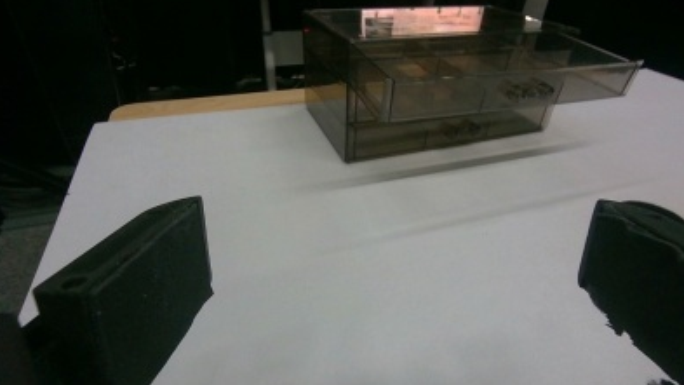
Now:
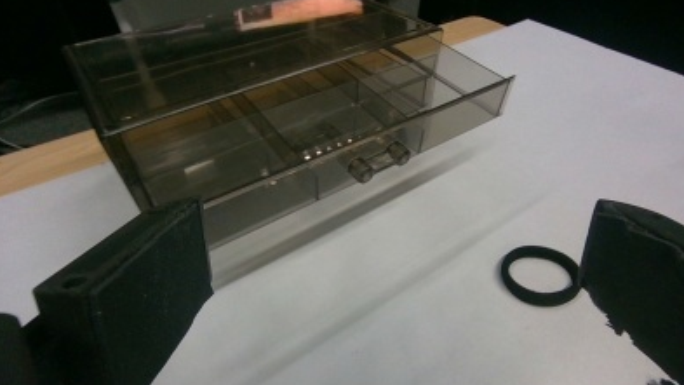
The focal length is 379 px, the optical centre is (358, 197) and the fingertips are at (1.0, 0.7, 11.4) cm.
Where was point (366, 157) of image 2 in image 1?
[520, 86]
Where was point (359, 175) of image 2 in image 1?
[515, 96]
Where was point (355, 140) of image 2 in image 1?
[516, 70]
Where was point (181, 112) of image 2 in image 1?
[394, 40]
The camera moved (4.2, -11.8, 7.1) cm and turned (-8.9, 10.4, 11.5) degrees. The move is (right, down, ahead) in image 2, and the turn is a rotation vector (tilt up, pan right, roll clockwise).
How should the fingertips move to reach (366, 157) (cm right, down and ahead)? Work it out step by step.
Match in image 1: (520, 86)
Lens distortion: small
With the camera's turn undone = (520, 86) rotated by (8.9, -10.4, -11.5) degrees = (421, 3)
Disparity in y = 3 - 157 = -154 px
Pixels from centre = 3 - 197 = -194 px
Depth = (focal length * move down - pixels from centre * move ahead) / disparity = (379 * (-11.8) - (-194) * 7.1) / (-154) = (-4472.2 - (-1377.4)) / (-154) = -3094.8 / (-154) = 20.1 cm
Right of the camera = (x - centre x) * depth / focal length = (366 - 358) * 20.1 / 379 = 0.4 cm
Down from the camera = (y - centre y) * depth / focal length = (157 - 197) * 20.1 / 379 = -2.1 cm
Offset = (right, down, depth) - fingertips = (0.4, -2.1, 20.1) - (1.0, 0.7, 11.4) = (-0.6, -2.8, 8.7) cm
Is that point where the fingertips would close? no
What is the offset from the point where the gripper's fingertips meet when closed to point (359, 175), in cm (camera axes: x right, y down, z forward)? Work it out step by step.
Match in image 1: (515, 96)
Lens distortion: small
With the camera's turn undone = (515, 96) rotated by (8.9, -10.4, -11.5) degrees = (418, 14)
Disparity in y = 14 - 175 = -161 px
Pixels from centre = 14 - 197 = -183 px
Depth = (focal length * move down - pixels from centre * move ahead) / disparity = (379 * (-11.8) - (-183) * 7.1) / (-161) = (-4472.2 - (-1299.3)) / (-161) = -3172.9 / (-161) = 19.7 cm
Right of the camera = (x - centre x) * depth / focal length = (359 - 358) * 19.7 / 379 = 0.1 cm
Down from the camera = (y - centre y) * depth / focal length = (175 - 197) * 19.7 / 379 = -1.1 cm
Offset = (right, down, depth) - fingertips = (0.1, -1.1, 19.7) - (1.0, 0.7, 11.4) = (-0.9, -1.8, 8.3) cm
Is that point where the fingertips would close? no
